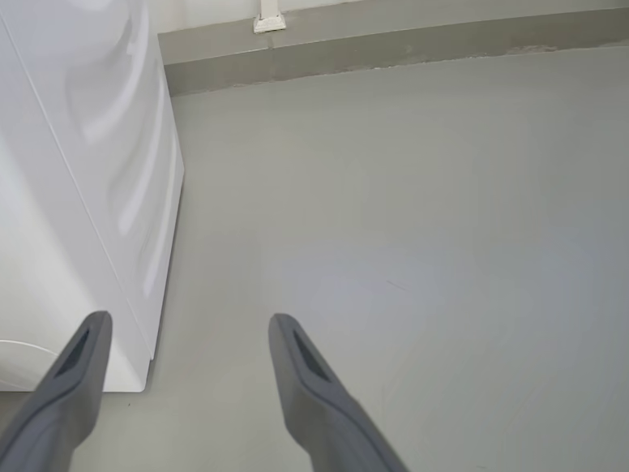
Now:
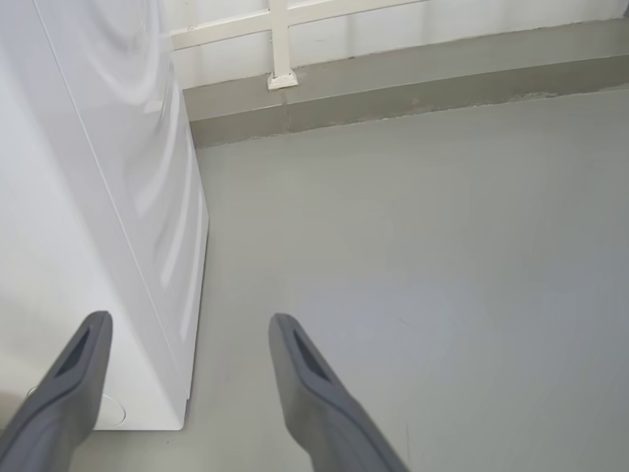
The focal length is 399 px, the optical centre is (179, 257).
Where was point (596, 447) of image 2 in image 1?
[584, 415]
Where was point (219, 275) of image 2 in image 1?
[192, 230]
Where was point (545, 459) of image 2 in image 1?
[530, 427]
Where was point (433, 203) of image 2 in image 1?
[422, 157]
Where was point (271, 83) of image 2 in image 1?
[257, 25]
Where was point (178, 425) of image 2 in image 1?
[140, 386]
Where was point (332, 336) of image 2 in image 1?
[309, 296]
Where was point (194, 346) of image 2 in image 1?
[160, 304]
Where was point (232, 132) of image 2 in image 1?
[213, 79]
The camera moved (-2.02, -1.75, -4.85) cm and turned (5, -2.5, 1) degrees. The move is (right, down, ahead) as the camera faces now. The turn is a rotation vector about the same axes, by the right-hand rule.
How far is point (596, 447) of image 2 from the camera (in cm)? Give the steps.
In image 1: (584, 415)
Lens distortion: too large to triangulate
Depth ≈ 34.9 cm
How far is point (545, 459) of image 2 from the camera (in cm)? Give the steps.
In image 1: (530, 427)
Lens distortion: too large to triangulate
Depth ≈ 35.4 cm
